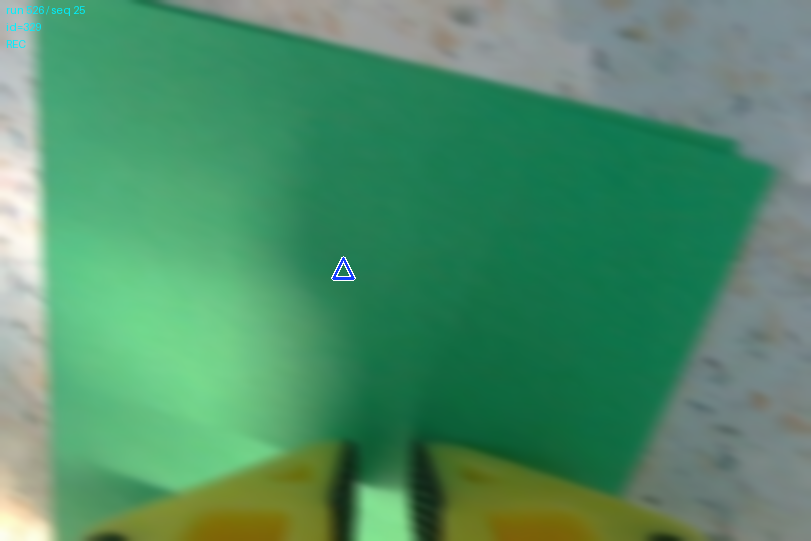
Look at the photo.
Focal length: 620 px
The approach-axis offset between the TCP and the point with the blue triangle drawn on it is 0.6 centimetres.
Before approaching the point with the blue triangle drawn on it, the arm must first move 0.6 centimetres to the left and 3.1 centimetres up.
